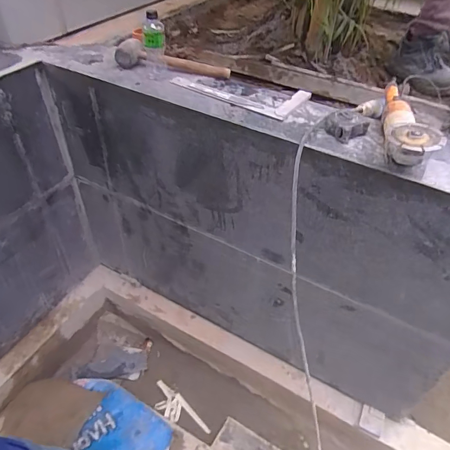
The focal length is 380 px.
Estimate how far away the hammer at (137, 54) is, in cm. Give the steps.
Opposite edges: (114, 57), (230, 69)
Real size across the view: about 33.8 cm
Apparent size = sqrt((230 - 114)^2 + (69 - 57)^2) = 117 px
Depth = focal length * real size / apparent size = 380 * 33.8 / 117 = 109.8 cm
